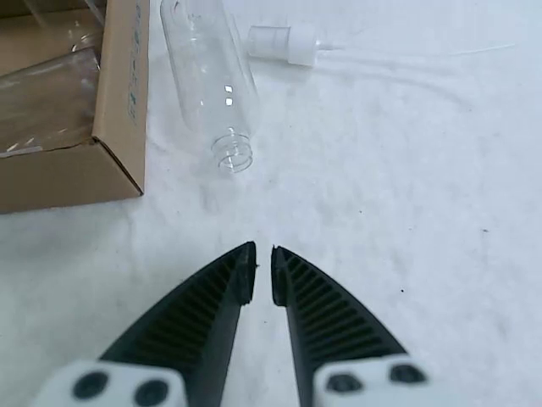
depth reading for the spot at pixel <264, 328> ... 188 mm
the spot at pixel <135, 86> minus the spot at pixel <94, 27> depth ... -59 mm
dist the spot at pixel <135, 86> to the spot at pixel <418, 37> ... 208 mm
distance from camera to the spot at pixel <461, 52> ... 281 mm
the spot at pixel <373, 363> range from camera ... 79 mm
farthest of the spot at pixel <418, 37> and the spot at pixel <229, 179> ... the spot at pixel <418, 37>
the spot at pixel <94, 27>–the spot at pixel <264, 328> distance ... 252 mm
